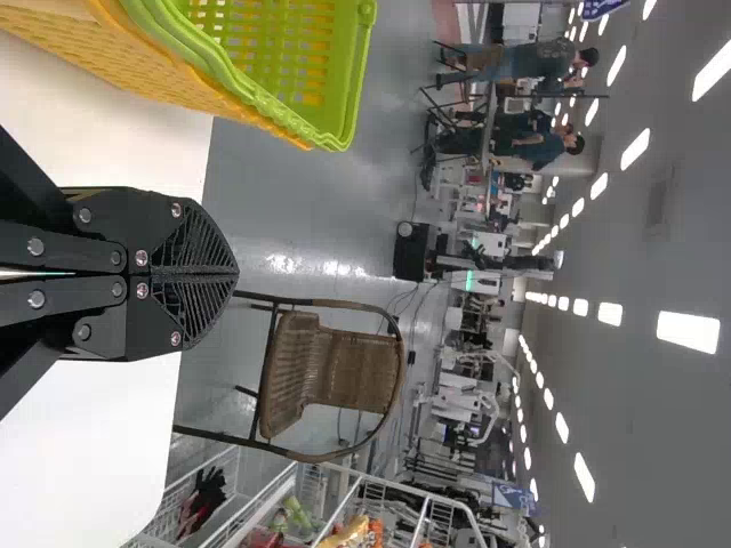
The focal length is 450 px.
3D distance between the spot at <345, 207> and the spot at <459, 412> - 5.99 m.
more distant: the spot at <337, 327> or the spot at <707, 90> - The spot at <707, 90>.
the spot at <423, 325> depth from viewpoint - 6.76 m.
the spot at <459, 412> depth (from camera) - 7.97 m.
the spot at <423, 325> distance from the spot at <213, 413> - 5.09 m.
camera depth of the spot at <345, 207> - 3.05 m.
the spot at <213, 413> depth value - 1.89 m.
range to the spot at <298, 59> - 0.42 m.
